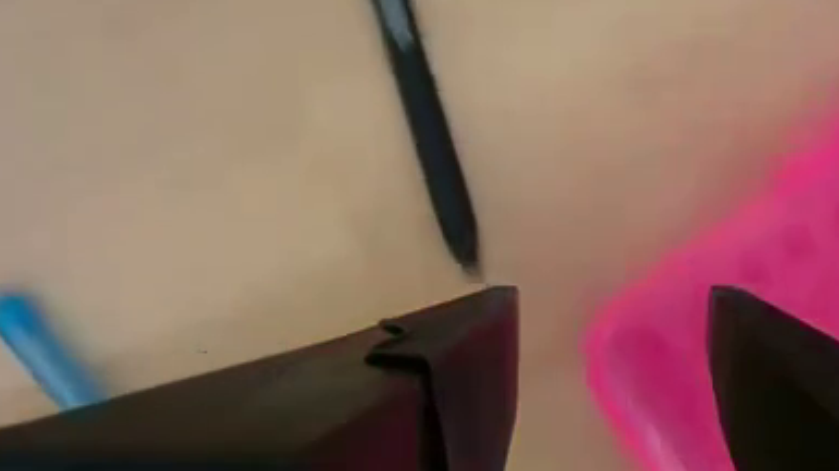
Measuring distance in pixels from the image's bottom edge, which of the blue pen at <33, 341> or the black pen at <395, 38> is farther? Format: JSON
=> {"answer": "the black pen"}
Looking at a transparency of this image from its reverse side, is the blue pen at <33, 341> to the left or right? Format: JSON
=> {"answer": "right"}
Which gripper side, left or right, should face the blue pen at <33, 341> for a sideways push, as the camera sees it? Format: JSON
=> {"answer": "left"}
